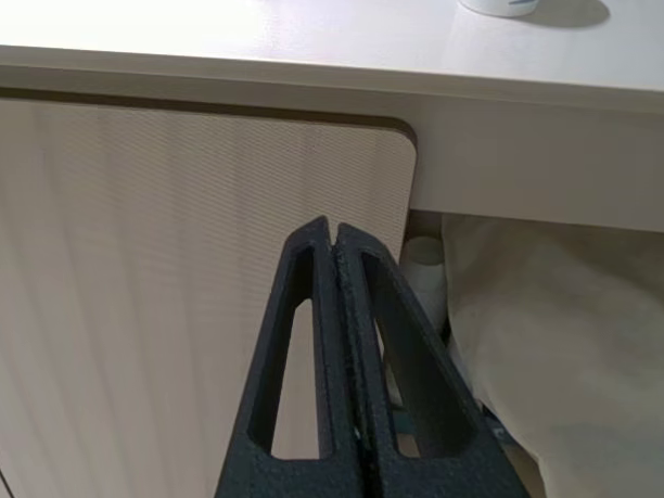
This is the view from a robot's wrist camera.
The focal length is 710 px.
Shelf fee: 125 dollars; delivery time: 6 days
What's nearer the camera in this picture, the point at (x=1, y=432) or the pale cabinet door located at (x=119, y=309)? the pale cabinet door located at (x=119, y=309)
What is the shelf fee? 125 dollars
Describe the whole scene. A black two-fingered gripper with long cutouts points toward a pale, ribbed panel with a rounded corner, beneath a glossy white surface. To the right of the panel is an opening holding a pale, cloth-like item and a light cylindrical object. The bottom of a white object sits on the surface at the top.
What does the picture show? A closed black gripper in front of a pale panel and an open space under a white countertop-like surface.
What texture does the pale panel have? It has fine ribbing with faint vertical bands.
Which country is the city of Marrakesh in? Marrakesh is in Morocco.
